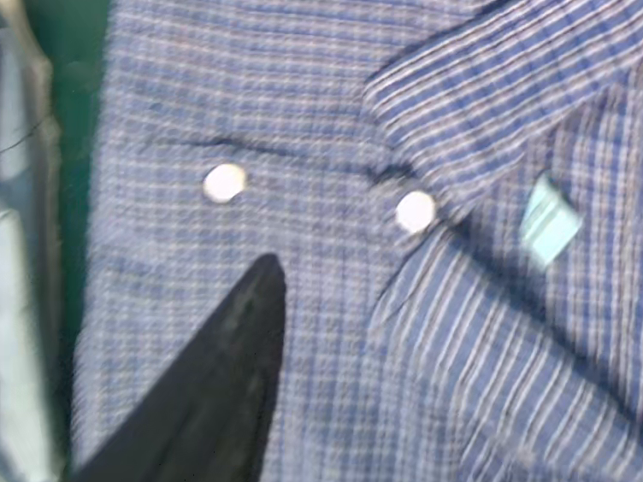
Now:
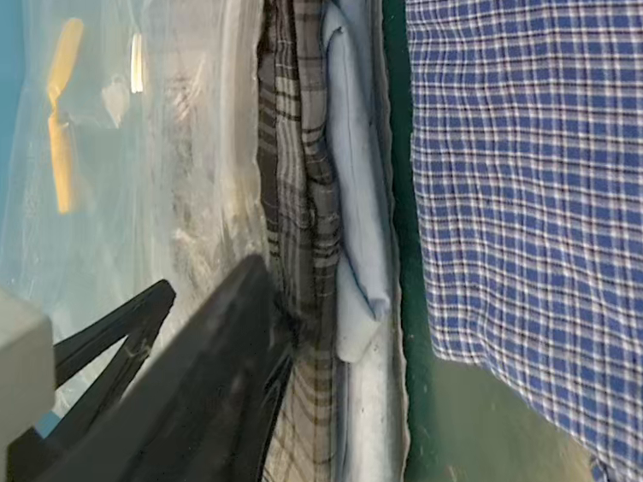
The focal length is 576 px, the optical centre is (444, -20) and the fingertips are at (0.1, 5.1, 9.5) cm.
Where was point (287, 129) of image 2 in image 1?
out of view
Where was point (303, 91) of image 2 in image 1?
out of view
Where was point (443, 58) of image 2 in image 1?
[135, 269]
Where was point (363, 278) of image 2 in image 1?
[19, 472]
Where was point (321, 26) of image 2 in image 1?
out of view
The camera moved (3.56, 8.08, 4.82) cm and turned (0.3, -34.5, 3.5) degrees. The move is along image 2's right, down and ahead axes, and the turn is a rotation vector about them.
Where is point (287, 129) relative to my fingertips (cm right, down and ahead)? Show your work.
Match in image 1: out of view, so can't triangulate
Depth by eye ≈ 26.8 cm
Right of the camera ≈ -7.3 cm
Down from the camera ≈ 6.5 cm
From the fingertips = (right, down, depth) − fingertips = (-7.3, 6.5, 26.8) − (0.1, 5.1, 9.5) = (-7.4, 1.4, 17.3) cm
Is that point where the fingertips would close? no
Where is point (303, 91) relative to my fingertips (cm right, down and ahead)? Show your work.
Match in image 1: out of view, so can't triangulate
Depth by eye ≈ 26.0 cm
Right of the camera ≈ -6.3 cm
Down from the camera ≈ 4.7 cm
From the fingertips = (right, down, depth) − fingertips = (-6.3, 4.7, 26.0) − (0.1, 5.1, 9.5) = (-6.4, -0.4, 16.5) cm
Is that point where the fingertips would close? no
